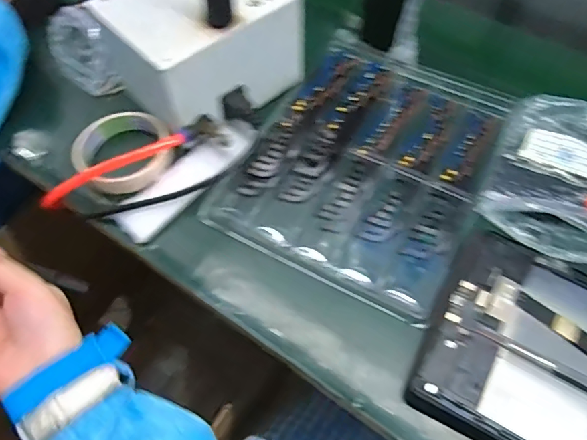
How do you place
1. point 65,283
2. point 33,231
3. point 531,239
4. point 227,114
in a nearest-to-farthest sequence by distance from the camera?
1. point 531,239
2. point 227,114
3. point 33,231
4. point 65,283

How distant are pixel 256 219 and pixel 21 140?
29.7 cm

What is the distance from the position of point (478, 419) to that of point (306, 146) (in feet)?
0.914

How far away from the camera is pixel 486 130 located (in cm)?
46.9

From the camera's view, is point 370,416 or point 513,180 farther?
point 513,180

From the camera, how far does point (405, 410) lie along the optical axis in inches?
13.45

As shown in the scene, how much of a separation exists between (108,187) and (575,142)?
1.464ft

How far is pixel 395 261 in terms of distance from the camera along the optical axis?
1.295 feet

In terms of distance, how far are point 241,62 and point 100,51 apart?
7.93 inches

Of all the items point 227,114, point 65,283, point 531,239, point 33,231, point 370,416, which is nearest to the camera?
point 370,416

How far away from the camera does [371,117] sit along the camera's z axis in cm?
47.8

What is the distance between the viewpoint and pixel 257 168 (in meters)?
0.442

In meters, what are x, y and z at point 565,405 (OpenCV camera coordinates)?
(0.190, 0.129, 0.315)

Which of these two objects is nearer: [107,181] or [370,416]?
[370,416]

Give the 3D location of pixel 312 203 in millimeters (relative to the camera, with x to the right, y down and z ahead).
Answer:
(18, -15, 428)

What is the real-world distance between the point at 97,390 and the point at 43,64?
41.2 cm

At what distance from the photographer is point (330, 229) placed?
0.415 metres

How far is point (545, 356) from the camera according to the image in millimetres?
330

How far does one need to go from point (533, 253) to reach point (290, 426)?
12.62 inches

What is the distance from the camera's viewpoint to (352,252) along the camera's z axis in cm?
40.0

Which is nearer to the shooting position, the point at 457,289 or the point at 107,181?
the point at 457,289

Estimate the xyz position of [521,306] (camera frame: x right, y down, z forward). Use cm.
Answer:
(17.7, 6.7, 35.3)

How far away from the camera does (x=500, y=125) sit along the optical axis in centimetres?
47.0
